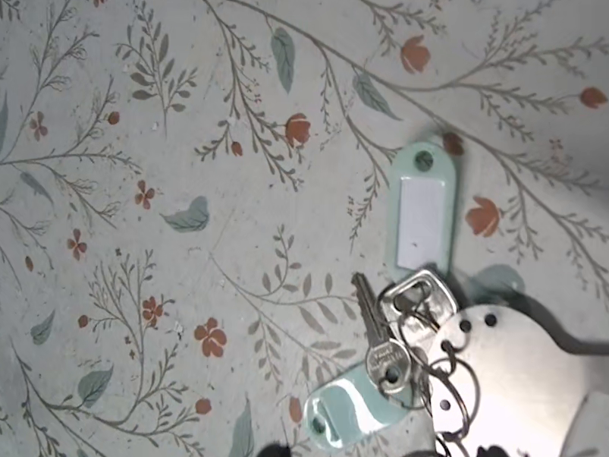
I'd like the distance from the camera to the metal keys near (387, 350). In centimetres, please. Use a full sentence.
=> The metal keys near (387, 350) lie at roughly 18.3 centimeters from the camera.
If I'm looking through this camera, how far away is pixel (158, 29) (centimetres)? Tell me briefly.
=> Pixel (158, 29) is at a depth of 23.2 centimeters.
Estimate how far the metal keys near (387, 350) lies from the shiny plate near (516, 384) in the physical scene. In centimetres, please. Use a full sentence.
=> The distance of the shiny plate near (516, 384) from the metal keys near (387, 350) is about 4.6 centimeters.
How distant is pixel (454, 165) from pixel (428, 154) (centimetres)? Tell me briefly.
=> Going straight from pixel (428, 154) to pixel (454, 165) covers 0.9 centimeters.
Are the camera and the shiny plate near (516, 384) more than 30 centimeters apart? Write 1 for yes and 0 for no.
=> 0
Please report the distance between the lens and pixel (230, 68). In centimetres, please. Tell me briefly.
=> The camera sees pixel (230, 68) at a depth of 21.1 centimeters.
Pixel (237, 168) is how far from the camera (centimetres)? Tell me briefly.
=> The camera sees pixel (237, 168) at a depth of 21.5 centimeters.
